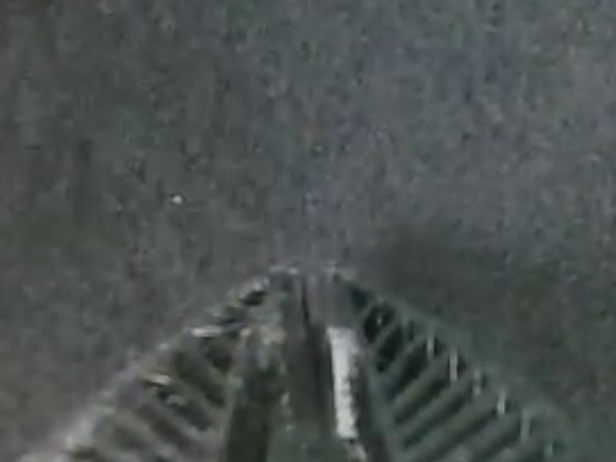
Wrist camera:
Q: Please report the distance between the lens and the spot at pixel <21, 326>.
A) 14.1 centimetres
B) 9.0 centimetres
A: A) 14.1 centimetres
Q: Estimate depth: the spot at pixel <512, 369>.
A) 14.4 centimetres
B) 24.8 centimetres
A: A) 14.4 centimetres
Q: Give me the depth of the spot at pixel <378, 135>.
A) 2.5 centimetres
B) 4.5 centimetres
C) 14.0 centimetres
D) 7.9 centimetres
A: C) 14.0 centimetres
Q: Report the depth value at the spot at pixel <98, 240>.
A) 14.0 centimetres
B) 6.5 centimetres
C) 30.4 centimetres
D) 3.0 centimetres
A: A) 14.0 centimetres
Q: Which one is more in the foreground, the spot at pixel <207, 417> or the spot at pixel <51, 30>?
A) the spot at pixel <207, 417>
B) the spot at pixel <51, 30>
A: A) the spot at pixel <207, 417>
Q: How far are the spot at pixel <512, 369> and the spot at pixel <21, 326> from each other?
A) 6.6 centimetres
B) 9.4 centimetres
A: A) 6.6 centimetres
